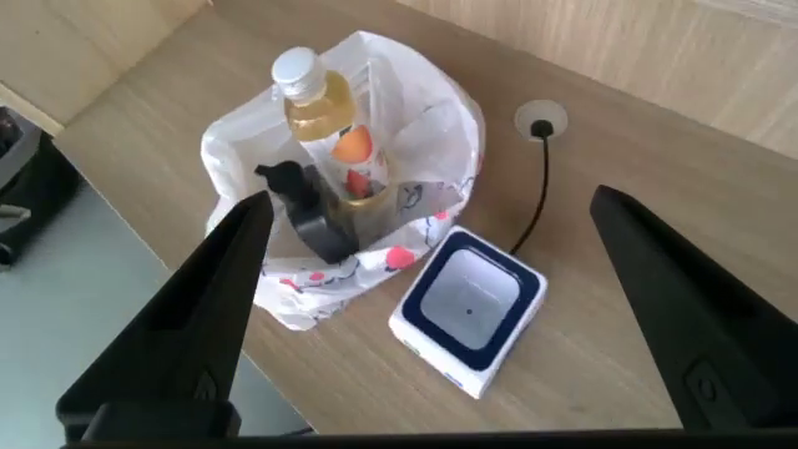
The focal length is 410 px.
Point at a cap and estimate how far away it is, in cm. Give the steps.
Position in the image: (297, 69)
Opposite edges: (285, 53), (314, 96)
Size in pixels = sqrt((314 - 285)^2 + (96 - 53)^2) = 52 px
Real size: about 3.9 cm
Distance = focal length * real size / size in pixels = 410 * 3.9 / 52 = 30.8 cm
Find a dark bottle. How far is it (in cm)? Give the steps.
Position in the image: (322, 226)
Opposite edges: (281, 162), (345, 257)
Size in pixels = sqrt((345 - 281)^2 + (257 - 162)^2) = 115 px
Real size: about 10.6 cm
Distance = focal length * real size / size in pixels = 410 * 10.6 / 115 = 37.8 cm
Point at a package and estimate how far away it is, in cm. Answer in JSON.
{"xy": [425, 119], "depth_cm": 45.2}
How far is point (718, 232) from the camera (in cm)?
38.0
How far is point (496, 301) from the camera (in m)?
0.330
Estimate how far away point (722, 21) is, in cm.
34.1
